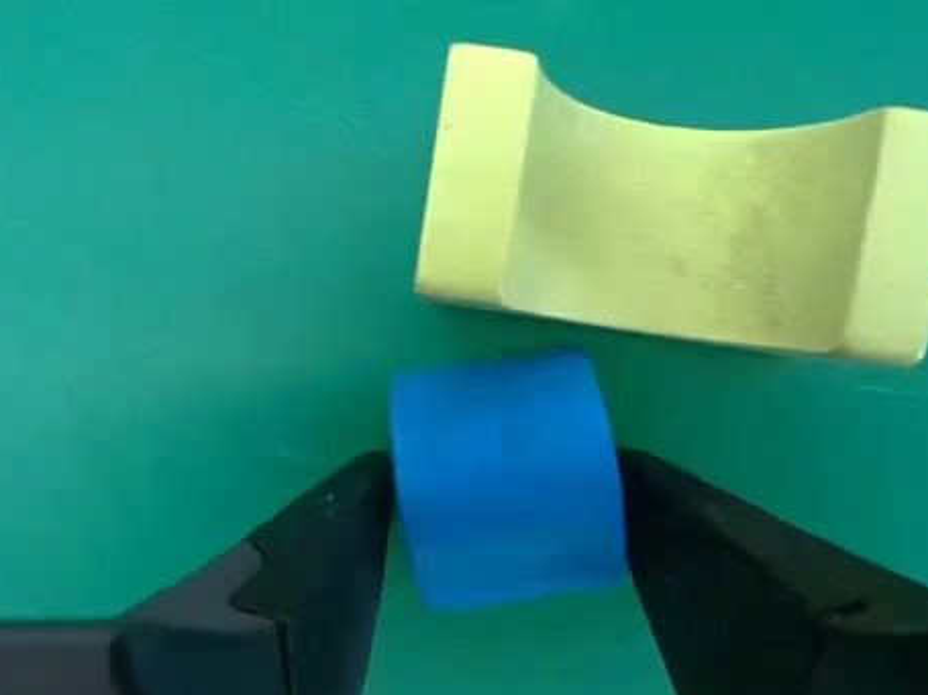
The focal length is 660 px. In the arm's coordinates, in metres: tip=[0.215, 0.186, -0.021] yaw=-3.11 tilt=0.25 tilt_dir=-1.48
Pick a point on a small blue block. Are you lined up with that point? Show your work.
Small blue block: pixel (510, 479)
Going straight down, the gripper lands at: (502, 488)
Gap right in the picture ≈ -0.002 m
Gap up in the picture ≈ 0.008 m
Picture right, in the arm's axes = (cos(yaw), sin(yaw)) = (cos(-3.11), sin(-3.11)) = (-1.000, -0.032)
Picture up, in the arm's axes = (-sin(yaw), cos(yaw)) = (0.032, -1.000)
Move = gap right × picture right + gap up × picture up = -0.002 × (-1.000, -0.032) + 0.008 × (0.032, -1.000) = (0.002, -0.008) m
New position = tip + move = (0.215, 0.186) + (0.002, -0.008) = (0.217, 0.178) m
Length of the move = √(0.002² + (-0.008)²) = 0.008 m
Lined up (within 0.02 m)? 0.008 < 0.02, so yes
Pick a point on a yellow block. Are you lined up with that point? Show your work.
Yellow block: pixel (694, 204)
Going straight down, the gripper lands at: (502, 488)
Gap right in the picture ≈ 0.024 m
Gap up in the picture ≈ 0.043 m
Picture right, in the arm's axes = (cos(yaw), sin(yaw)) = (cos(-3.11), sin(-3.11)) = (-1.000, -0.032)
Picture up, in the arm's axes = (-sin(yaw), cos(yaw)) = (0.032, -1.000)
Move = gap right × picture right + gap up × picture up = 0.024 × (-1.000, -0.032) + 0.043 × (0.032, -1.000) = (-0.023, -0.044) m
New position = tip + move = (0.215, 0.186) + (-0.023, -0.044) = (0.192, 0.142) m
Length of the move = √((-0.023)² + (-0.044)²) = 0.050 m
Lined up (within 0.02 m)? 0.050 ≥ 0.02, so no
